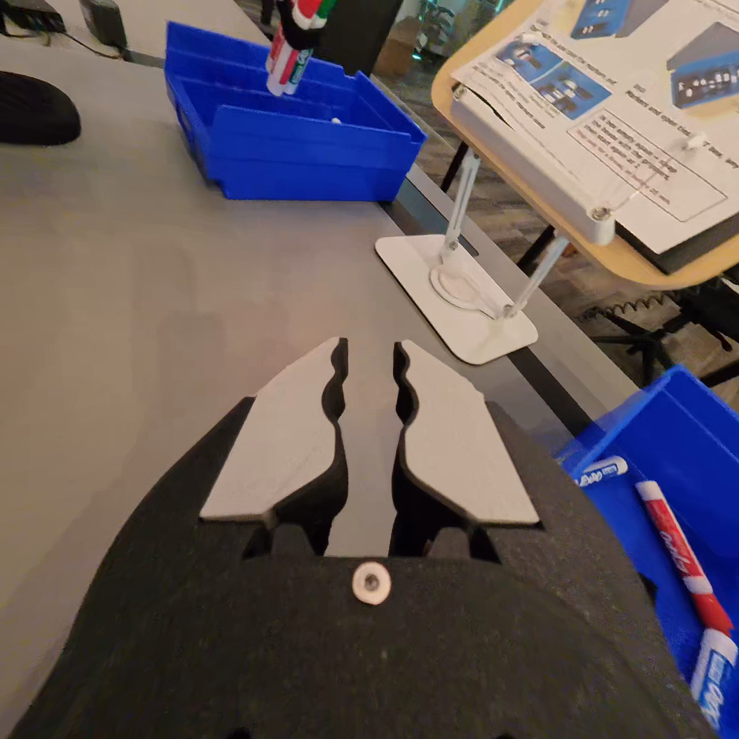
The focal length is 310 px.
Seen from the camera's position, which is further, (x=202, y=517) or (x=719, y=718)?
(x=719, y=718)

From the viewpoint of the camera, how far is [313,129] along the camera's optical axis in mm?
357

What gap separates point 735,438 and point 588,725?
0.390m

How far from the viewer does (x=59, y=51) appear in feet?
1.502

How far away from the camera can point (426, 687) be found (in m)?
0.040

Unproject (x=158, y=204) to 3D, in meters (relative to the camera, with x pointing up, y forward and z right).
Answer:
(0.184, 0.347, -0.236)

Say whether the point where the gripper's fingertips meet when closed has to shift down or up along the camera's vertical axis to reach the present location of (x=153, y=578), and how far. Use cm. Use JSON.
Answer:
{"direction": "down", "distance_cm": 4.6}

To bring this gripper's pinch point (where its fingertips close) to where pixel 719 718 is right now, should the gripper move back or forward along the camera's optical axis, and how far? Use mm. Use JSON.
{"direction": "forward", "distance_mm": 66}

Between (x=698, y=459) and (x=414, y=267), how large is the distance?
1.206 feet

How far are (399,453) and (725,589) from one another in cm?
43.8

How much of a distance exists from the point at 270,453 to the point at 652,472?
429mm

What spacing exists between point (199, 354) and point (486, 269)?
0.428 metres

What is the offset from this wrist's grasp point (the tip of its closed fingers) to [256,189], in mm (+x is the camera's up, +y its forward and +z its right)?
(218, 251, -145)

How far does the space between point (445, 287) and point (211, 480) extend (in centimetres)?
39.2

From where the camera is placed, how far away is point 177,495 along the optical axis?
0.214ft

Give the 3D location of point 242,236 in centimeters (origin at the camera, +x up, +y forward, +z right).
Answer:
(15.4, 36.1, -14.7)

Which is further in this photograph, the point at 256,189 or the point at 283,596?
the point at 256,189

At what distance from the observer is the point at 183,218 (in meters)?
0.347

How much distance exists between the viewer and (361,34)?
3.310 feet

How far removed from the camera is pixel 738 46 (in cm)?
23.6

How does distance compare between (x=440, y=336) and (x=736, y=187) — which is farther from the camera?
(x=440, y=336)

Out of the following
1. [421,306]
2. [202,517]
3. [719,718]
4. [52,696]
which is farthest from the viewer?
[421,306]

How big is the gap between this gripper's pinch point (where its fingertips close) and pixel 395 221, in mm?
414

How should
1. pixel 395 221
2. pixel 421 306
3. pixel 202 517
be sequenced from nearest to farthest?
pixel 202 517, pixel 421 306, pixel 395 221

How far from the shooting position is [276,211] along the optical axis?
0.407 metres

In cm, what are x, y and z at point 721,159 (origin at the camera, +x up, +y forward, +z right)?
(15.3, 22.6, 25.7)

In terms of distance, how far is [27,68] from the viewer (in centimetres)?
41.0
